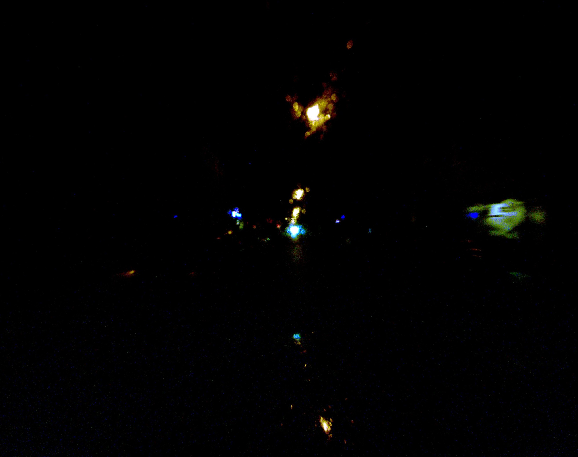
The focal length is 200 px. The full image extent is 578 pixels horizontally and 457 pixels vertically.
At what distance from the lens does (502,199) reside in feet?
29.2

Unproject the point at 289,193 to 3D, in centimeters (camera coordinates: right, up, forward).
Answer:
(-18, 802, 4350)

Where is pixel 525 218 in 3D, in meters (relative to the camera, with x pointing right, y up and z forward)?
(9.44, 0.49, 8.12)

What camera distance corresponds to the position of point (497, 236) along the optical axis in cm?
940

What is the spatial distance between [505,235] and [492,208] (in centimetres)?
280

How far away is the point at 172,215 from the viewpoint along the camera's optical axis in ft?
31.6

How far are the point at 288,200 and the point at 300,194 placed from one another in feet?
11.7

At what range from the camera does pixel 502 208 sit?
10848 mm

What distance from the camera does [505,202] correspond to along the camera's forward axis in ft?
29.5

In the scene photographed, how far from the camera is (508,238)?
28.8 ft

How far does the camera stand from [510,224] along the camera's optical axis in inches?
342

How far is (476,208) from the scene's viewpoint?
428 inches

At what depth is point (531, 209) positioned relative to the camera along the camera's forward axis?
839 centimetres

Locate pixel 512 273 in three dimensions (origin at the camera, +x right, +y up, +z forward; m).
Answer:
(4.72, -0.90, 4.31)
